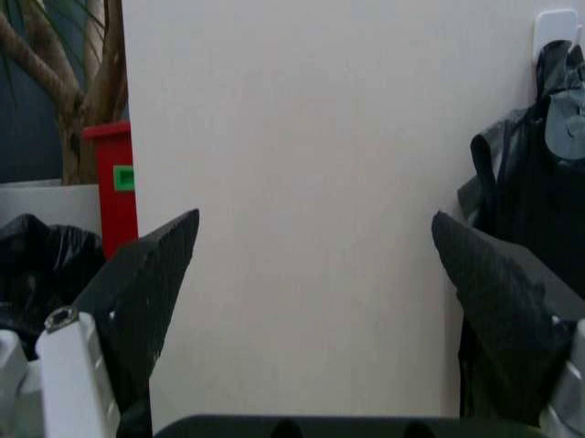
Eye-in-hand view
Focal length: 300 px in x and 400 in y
<question>Guess how far the point at 316,259 is from the lens.</question>
<answer>I'd estimate 45.7 centimetres.</answer>
<question>Distance of the point at 290,384 from camera < 70 centimetres?</question>
<answer>Yes</answer>
<question>Report the depth value at the point at 319,265.</question>
<answer>It's about 45.7 centimetres away.</answer>
<question>Does the gap between the lens and the point at 15,52 exceed 30 centimetres?</question>
<answer>Yes</answer>
<question>Not the pixel distance, the real one: how far is the point at 290,384 from the point at 15,52?</question>
<answer>Somewhere around 84.6 centimetres.</answer>
<question>In this photo, does the point at 299,108 lie less than 110 centimetres from the point the shot was taken from?</question>
<answer>Yes</answer>
<question>How far off is the point at 299,108 from the point at 432,36?</question>
<answer>I get 20.2 centimetres.</answer>
